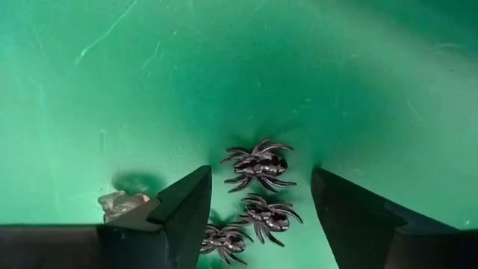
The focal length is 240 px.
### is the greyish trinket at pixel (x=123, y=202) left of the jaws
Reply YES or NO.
YES

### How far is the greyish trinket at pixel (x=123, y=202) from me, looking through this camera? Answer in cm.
11

